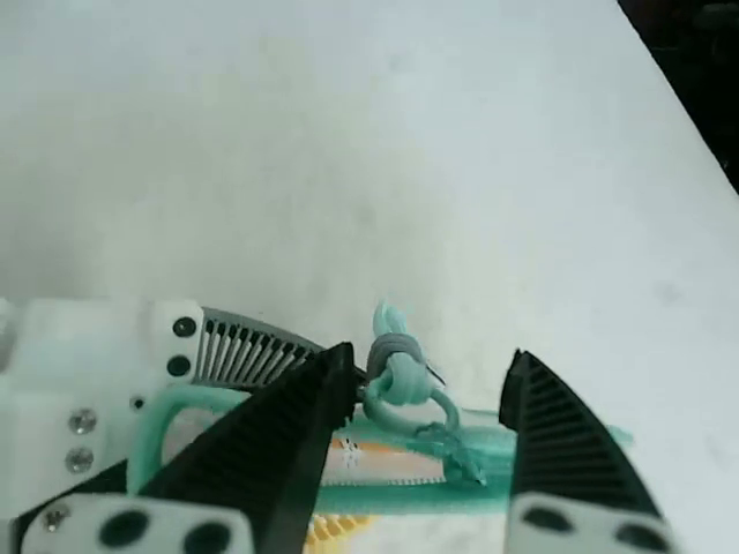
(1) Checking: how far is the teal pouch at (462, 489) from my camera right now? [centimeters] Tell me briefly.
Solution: Approximately 14.6 centimetres.
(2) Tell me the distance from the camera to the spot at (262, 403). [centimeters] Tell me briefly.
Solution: Close to 10.5 centimetres.
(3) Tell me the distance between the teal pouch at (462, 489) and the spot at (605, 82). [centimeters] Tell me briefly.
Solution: Roughly 36.0 centimetres in a straight line.
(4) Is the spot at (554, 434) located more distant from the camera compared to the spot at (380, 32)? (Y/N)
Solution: N.
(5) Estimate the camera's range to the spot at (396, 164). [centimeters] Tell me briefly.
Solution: Depth: 35.1 centimetres.
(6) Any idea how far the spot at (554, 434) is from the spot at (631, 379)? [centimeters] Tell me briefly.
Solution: Roughly 30.0 centimetres in a straight line.
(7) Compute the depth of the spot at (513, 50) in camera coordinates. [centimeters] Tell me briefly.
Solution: 38.7 centimetres.
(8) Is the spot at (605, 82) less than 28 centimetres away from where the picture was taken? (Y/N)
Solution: N.
